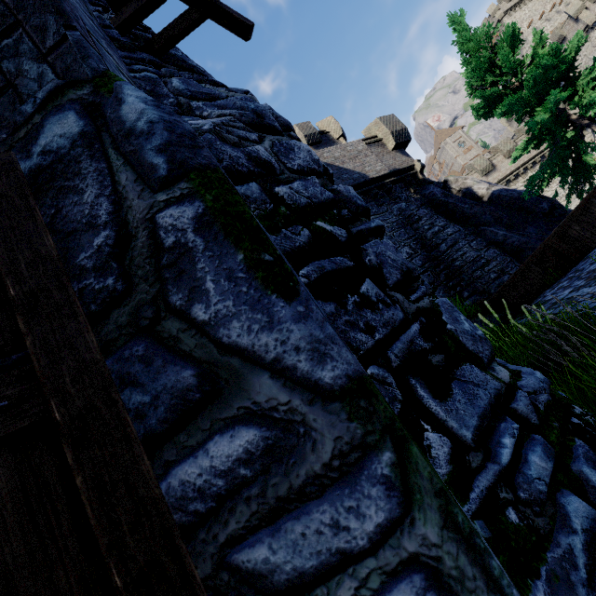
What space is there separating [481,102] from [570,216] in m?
6.57

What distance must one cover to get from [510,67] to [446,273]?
8.41 meters

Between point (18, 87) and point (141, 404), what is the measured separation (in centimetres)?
134

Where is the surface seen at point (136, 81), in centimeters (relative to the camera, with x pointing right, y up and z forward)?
(-131, 176, 242)

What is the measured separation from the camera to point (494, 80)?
42.0ft

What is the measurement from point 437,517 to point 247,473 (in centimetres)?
45

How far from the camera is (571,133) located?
11633 millimetres

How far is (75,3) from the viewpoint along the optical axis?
2320mm

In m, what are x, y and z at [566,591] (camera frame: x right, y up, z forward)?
(1.11, -1.22, 1.23)

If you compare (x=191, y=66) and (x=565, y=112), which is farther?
(x=565, y=112)

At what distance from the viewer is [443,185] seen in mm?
17016

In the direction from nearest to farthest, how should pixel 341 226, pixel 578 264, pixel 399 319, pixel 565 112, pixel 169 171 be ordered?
pixel 169 171
pixel 399 319
pixel 341 226
pixel 578 264
pixel 565 112

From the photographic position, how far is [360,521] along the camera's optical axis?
26.1 inches

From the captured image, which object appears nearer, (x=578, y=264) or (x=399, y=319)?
(x=399, y=319)

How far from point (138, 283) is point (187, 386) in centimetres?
35

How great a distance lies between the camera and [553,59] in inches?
424

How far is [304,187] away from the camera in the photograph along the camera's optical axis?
227 centimetres

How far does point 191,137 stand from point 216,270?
551 mm

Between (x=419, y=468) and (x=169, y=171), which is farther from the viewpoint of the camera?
(x=169, y=171)

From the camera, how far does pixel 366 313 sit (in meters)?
1.79

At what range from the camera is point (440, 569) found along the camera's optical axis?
2.08 feet

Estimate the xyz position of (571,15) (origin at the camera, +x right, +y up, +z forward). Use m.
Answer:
(36.17, 37.40, 39.44)

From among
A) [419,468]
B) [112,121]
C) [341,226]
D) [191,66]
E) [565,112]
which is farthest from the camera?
[565,112]
